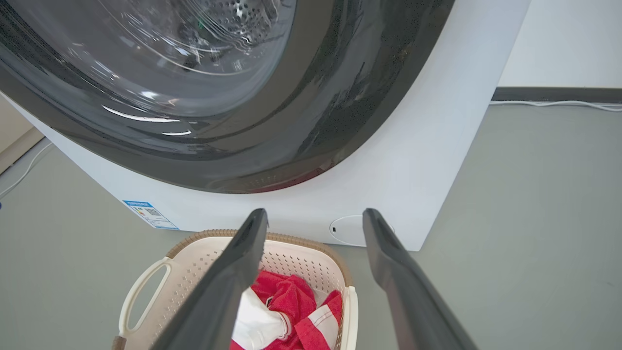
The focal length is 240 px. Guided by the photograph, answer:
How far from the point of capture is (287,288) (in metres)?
0.357

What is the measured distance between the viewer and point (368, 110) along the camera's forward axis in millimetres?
195

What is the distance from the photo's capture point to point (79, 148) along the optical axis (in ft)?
1.158

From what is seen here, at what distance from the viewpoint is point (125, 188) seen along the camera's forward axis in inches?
16.87

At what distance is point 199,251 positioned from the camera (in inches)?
15.57

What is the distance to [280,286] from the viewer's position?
14.61 inches

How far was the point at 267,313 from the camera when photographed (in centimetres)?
32.2
